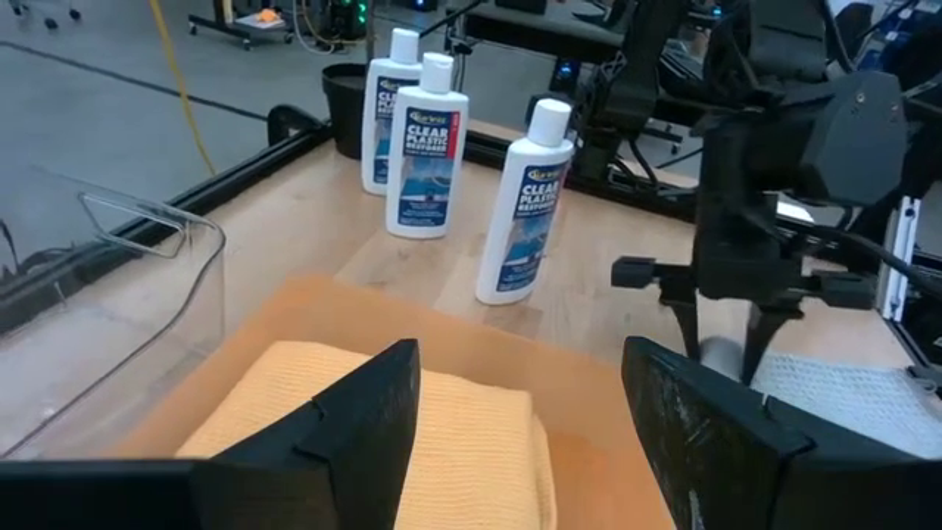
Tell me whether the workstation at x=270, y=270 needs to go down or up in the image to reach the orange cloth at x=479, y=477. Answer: down
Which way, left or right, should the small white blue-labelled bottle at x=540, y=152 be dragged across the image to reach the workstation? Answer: left
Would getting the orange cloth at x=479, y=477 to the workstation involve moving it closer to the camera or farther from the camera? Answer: farther
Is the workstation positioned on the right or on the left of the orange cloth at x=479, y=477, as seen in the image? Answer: left
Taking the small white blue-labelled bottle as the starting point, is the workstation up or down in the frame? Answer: down
